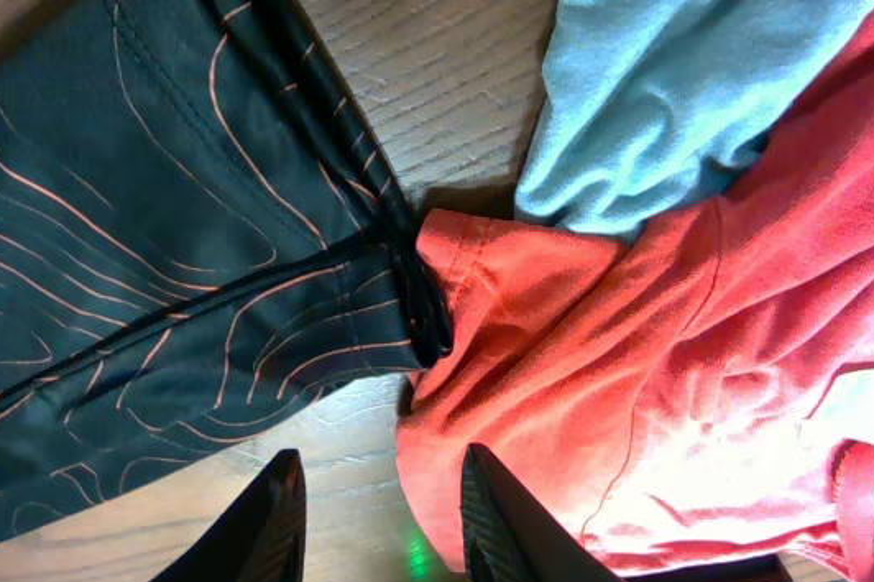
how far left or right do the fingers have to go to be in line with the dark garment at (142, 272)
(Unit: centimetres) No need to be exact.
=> Left 8 cm.
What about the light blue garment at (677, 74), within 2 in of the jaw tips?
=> Nope.
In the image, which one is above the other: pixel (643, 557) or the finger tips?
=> The finger tips.
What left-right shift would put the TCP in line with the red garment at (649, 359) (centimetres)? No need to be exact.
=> Right 8 cm.
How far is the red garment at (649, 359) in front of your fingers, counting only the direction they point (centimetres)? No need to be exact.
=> 7 cm.
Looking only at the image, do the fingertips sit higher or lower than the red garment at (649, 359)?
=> Lower.
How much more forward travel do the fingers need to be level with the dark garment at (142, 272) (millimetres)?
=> 91 mm.
